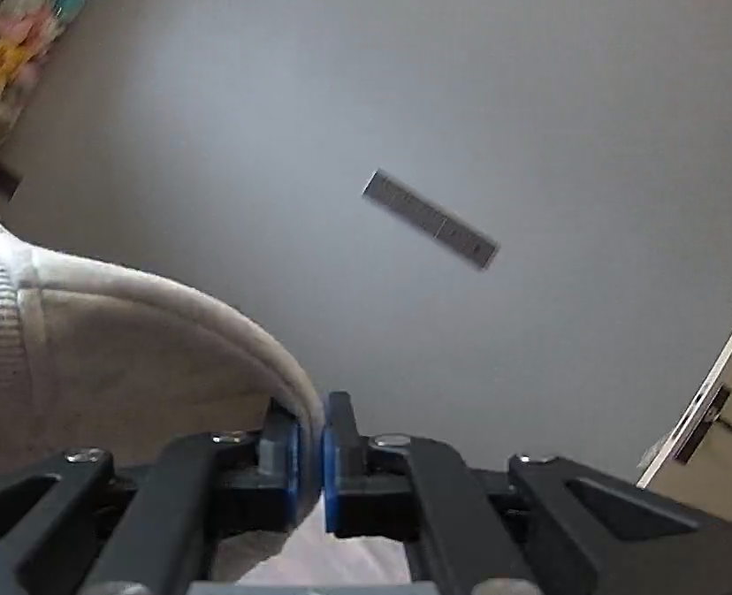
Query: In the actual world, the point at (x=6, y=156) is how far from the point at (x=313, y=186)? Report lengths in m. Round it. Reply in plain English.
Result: The point at (x=6, y=156) and the point at (x=313, y=186) are 1.1 meters apart.
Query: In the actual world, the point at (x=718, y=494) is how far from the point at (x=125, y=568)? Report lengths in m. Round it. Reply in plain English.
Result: The point at (x=718, y=494) and the point at (x=125, y=568) are 2.2 meters apart.
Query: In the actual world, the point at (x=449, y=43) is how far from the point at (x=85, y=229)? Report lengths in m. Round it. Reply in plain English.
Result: The point at (x=449, y=43) and the point at (x=85, y=229) are 1.3 meters apart.
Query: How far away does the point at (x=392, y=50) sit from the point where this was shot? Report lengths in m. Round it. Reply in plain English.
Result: The point at (x=392, y=50) lies at roughly 2.0 meters from the camera.
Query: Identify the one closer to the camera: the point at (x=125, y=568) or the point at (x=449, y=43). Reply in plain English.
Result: Of the point at (x=125, y=568) and the point at (x=449, y=43), the camera is closer to the point at (x=125, y=568).
